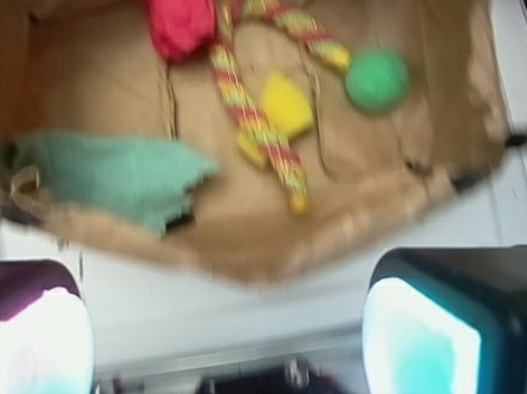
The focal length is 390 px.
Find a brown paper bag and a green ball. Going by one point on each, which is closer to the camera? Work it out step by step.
Brown paper bag: at (40, 20), depth ≈ 28.6 cm
Green ball: at (377, 72), depth ≈ 24.7 cm
Depths: 24.7 < 28.6
Closer: green ball
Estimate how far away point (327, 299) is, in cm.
27.0
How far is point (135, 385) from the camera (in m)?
0.277
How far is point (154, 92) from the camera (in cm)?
28.7
